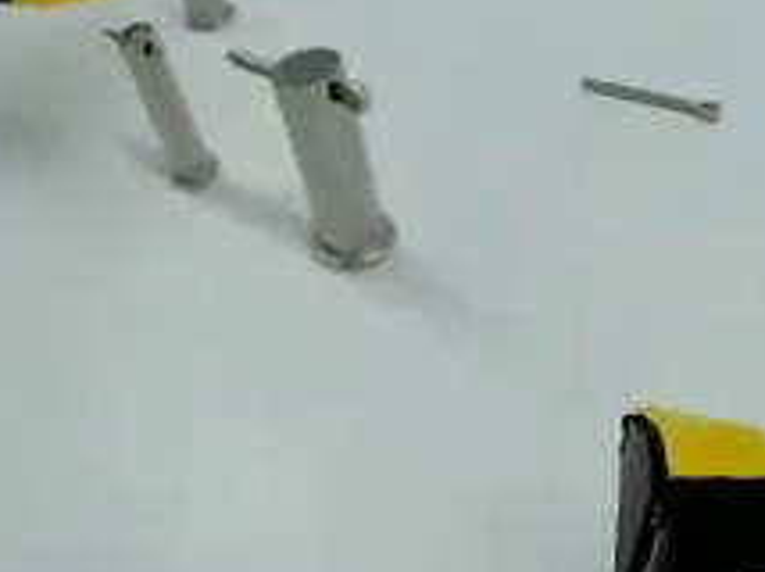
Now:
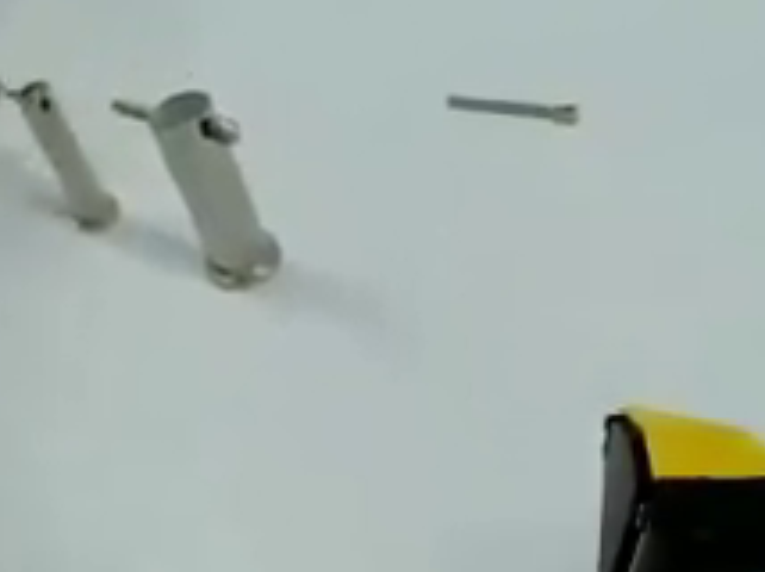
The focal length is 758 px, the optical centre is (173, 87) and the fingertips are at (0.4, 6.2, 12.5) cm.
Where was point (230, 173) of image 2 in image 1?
[354, 143]
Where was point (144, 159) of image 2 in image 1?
[259, 117]
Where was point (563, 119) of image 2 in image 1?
[704, 116]
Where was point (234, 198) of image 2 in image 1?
[354, 170]
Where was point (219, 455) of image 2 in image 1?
[314, 458]
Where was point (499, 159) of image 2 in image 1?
[634, 152]
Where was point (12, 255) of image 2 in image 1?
[100, 209]
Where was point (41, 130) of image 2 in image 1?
[141, 76]
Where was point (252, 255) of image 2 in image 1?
[365, 236]
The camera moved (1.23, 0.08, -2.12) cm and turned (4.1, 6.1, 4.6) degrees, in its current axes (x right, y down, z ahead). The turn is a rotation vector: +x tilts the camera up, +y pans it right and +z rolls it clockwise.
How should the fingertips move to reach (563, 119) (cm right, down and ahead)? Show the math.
In image 1: (704, 116)
Lens distortion: too large to triangulate
Depth: about 24.7 cm
Right of the camera: about 14.0 cm
Down from the camera: about 1.2 cm
From the fingertips = (right, down, depth) - fingertips = (14.0, 1.2, 24.7) - (0.4, 6.2, 12.5) = (13.6, -5.0, 12.2) cm
Would the fingertips close on that exact spot? no
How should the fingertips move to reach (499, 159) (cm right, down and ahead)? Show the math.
In image 1: (634, 152)
Lens distortion: too large to triangulate
Depth: about 24.5 cm
Right of the camera: about 11.3 cm
Down from the camera: about 2.5 cm
From the fingertips = (right, down, depth) - fingertips = (11.3, 2.5, 24.5) - (0.4, 6.2, 12.5) = (10.9, -3.7, 12.0) cm
Would the fingertips close on that exact spot? no
